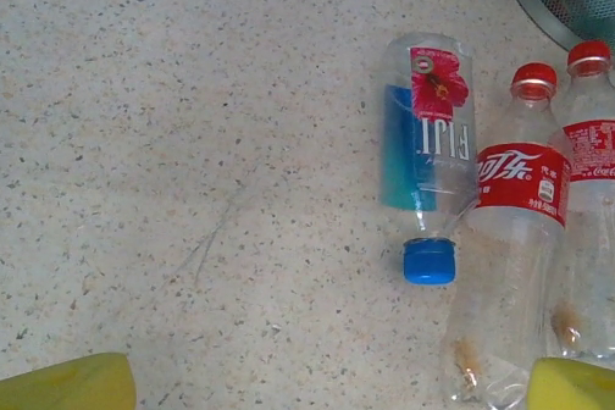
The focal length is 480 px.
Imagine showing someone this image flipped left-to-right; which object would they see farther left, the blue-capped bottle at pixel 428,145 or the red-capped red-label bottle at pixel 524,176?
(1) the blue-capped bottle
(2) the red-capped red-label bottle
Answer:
(2)
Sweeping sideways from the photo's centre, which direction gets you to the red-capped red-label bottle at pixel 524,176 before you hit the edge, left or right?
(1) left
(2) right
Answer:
(2)
